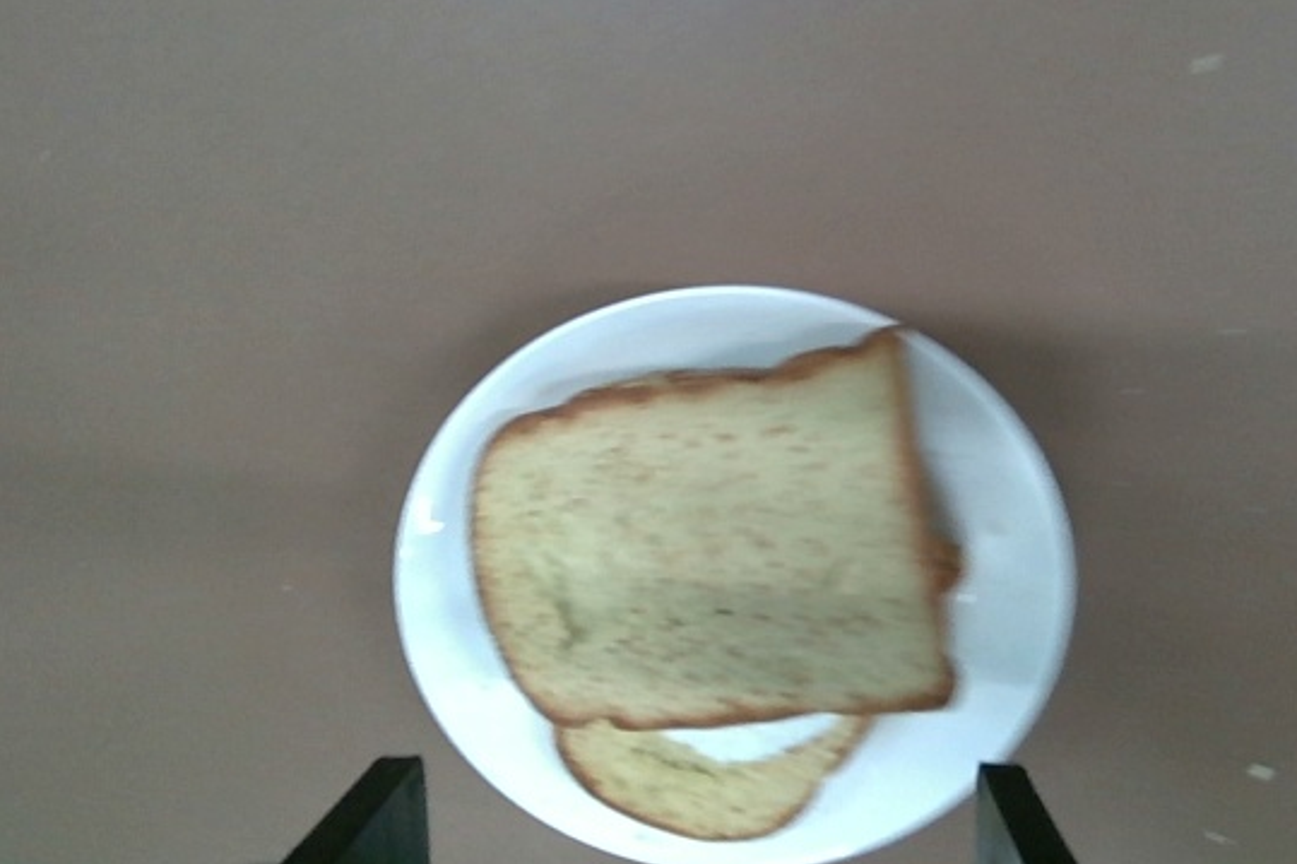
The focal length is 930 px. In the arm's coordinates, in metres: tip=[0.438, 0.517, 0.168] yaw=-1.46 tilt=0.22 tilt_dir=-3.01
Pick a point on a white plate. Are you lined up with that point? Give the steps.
White plate: at (1019, 586)
Spot straight below the gripper: (727, 520)
Gap right in the picture ≈ 0.096 m
Gap up in the picture ≈ -0.038 m
Picture right, in the arm's axes = (cos(yaw), sin(yaw)) = (cos(-1.46), sin(-1.46)) = (0.111, -0.994)
Picture up, in the arm's axes = (-sin(yaw), cos(yaw)) = (0.994, 0.111)
Move = gap right × picture right + gap up × picture up = 0.096 × (0.111, -0.994) + (-0.038) × (0.994, 0.111) = (-0.027, -0.100) m
Target = tip + move = (0.438, 0.517) + (-0.027, -0.100) = (0.411, 0.417) m
Distance to move = √((-0.027)² + (-0.100)²) = 0.104 m
Lined up (within 0.02 m)? 0.104 ≥ 0.02, so no
